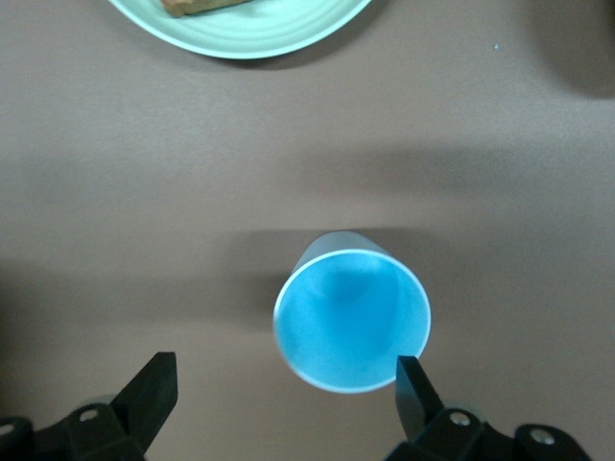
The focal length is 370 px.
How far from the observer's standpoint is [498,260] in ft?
0.85

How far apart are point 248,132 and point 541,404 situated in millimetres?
299

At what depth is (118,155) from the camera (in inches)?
9.63

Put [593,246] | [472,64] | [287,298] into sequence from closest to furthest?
[287,298] → [472,64] → [593,246]

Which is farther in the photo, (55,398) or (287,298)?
(55,398)

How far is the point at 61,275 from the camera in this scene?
10.44 inches

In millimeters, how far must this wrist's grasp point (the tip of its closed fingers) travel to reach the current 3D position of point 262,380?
132

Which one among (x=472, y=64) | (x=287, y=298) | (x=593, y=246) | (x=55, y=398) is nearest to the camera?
(x=287, y=298)

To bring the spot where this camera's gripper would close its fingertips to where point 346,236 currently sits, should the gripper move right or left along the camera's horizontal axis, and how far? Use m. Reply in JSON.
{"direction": "right", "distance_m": 0.033}

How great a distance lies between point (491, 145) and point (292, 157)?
5.10 inches

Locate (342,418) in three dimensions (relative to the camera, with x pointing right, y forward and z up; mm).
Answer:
(25, 291, -144)

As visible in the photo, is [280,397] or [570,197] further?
[280,397]

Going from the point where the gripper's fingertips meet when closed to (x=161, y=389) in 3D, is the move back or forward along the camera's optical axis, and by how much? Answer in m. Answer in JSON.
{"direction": "back", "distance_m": 0.028}

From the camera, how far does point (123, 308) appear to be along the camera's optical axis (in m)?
0.27

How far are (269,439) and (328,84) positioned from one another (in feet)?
0.88

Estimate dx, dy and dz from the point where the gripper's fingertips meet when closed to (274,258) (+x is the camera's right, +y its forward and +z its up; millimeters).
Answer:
(-15, 96, 45)

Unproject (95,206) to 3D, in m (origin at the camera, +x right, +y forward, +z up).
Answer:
(-0.147, 0.253, 0.020)

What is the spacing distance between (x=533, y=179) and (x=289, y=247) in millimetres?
169

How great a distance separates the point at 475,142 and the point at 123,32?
0.759 feet

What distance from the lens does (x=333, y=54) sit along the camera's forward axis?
0.750 ft

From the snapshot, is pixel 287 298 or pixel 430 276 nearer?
pixel 287 298

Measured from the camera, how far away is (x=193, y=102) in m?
0.24

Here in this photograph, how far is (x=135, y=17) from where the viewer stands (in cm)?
20.2

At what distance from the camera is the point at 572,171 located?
244 millimetres

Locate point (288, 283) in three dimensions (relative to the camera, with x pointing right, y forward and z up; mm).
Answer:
(-11, 180, -24)

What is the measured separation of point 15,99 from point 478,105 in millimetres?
295

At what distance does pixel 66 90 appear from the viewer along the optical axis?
235mm
